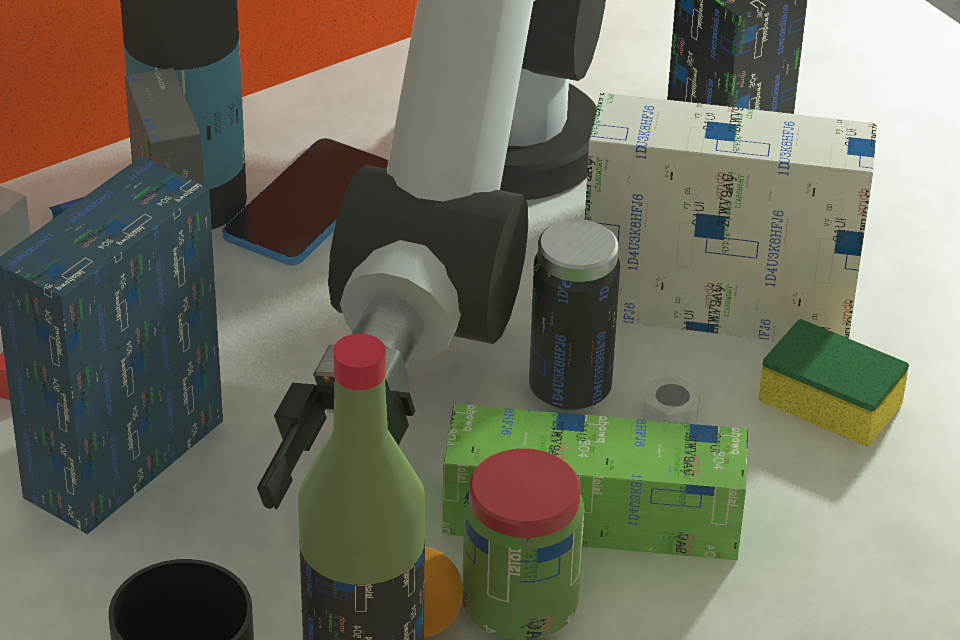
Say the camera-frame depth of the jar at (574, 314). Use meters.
Roughly 1.81 m from the viewpoint.
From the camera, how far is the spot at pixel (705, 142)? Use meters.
The camera is 1.85 m from the spot at pixel (705, 142).
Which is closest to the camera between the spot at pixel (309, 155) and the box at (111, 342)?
I'd say the box at (111, 342).
